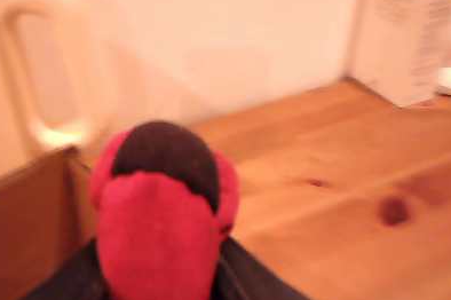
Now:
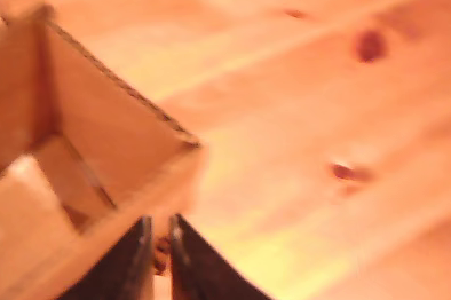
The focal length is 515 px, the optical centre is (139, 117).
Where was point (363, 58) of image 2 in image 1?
[388, 223]
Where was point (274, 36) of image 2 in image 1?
[296, 202]
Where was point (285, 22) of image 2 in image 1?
[307, 190]
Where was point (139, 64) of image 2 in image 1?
hidden
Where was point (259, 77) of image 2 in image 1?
[283, 238]
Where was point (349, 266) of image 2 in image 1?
out of view
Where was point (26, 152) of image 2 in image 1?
hidden
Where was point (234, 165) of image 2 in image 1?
out of view
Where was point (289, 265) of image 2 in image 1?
out of view
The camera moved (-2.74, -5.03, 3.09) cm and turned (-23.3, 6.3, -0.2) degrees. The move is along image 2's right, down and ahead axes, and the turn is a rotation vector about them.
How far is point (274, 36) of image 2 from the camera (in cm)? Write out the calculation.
Same point in image 1: (296, 202)
Lens distortion: small
Without the rotation = (296, 202) rotated by (23.3, -6.3, 0.2) degrees = (237, -10)
Shift in y = -10 − 36 = -46 px
Pixels from centre = -10 − 117 = -127 px
Depth = (focal length × move down − pixels from centre × move ahead) ÷ shift = (515 × (-5.03) − (-127) × 3.09) ÷ (-46) = (-2590.45 − (-392.43)) ÷ (-46) = -2198.02 ÷ (-46) = 47.8 cm
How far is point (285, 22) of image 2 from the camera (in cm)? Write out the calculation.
Same point in image 1: (307, 190)
Lens distortion: small
Without the rotation = (307, 190) rotated by (23.3, -6.3, 0.2) degrees = (249, -22)
Shift in y = -22 − 22 = -44 px
Pixels from centre = -22 − 117 = -139 px
Depth = (focal length × move down − pixels from centre × move ahead) ÷ shift = (515 × (-5.03) − (-139) × 3.09) ÷ (-44) = (-2590.45 − (-429.51)) ÷ (-44) = -2160.94 ÷ (-44) = 49.1 cm
